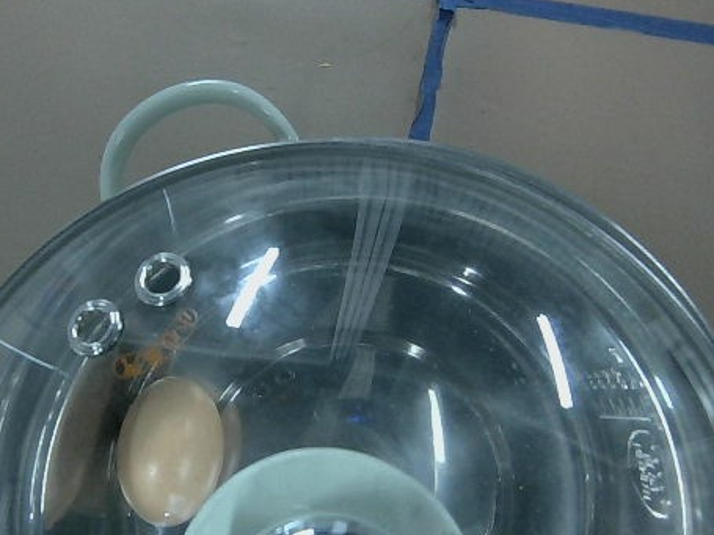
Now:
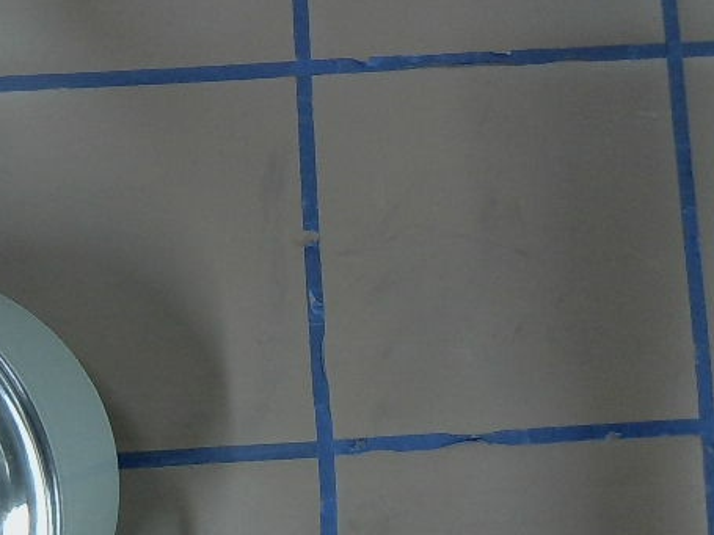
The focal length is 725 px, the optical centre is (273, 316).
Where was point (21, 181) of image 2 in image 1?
[554, 133]
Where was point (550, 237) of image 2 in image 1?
out of view
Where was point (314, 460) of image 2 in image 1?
out of view
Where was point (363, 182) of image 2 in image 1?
out of view
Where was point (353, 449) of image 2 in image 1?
out of view
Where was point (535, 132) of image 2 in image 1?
out of view
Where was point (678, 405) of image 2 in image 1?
out of view
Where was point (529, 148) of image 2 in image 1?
out of view
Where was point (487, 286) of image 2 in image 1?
out of view
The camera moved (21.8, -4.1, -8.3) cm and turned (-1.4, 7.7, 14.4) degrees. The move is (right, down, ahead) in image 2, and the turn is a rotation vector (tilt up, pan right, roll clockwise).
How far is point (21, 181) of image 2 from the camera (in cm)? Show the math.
Match in image 1: (554, 133)
Lens distortion: small
Corrected for the turn = (554, 133) rotated by (1.4, -7.7, -14.4) degrees = (396, 71)
Disparity in x = 396 - 21 = 375 px
Pixels from centre = 396 - 273 = 123 px
Depth = (focal length * move right - pixels from centre * move ahead) / disparity = (725 * 21.8 - 123 * (-8.3)) / 375 = (15805 - (-1020.9)) / 375 = 16825.9 / 375 = 44.9 cm
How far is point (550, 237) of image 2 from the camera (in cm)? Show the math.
Match in image 1: out of view, so can't triangulate
Depth by eye: about 45.0 cm
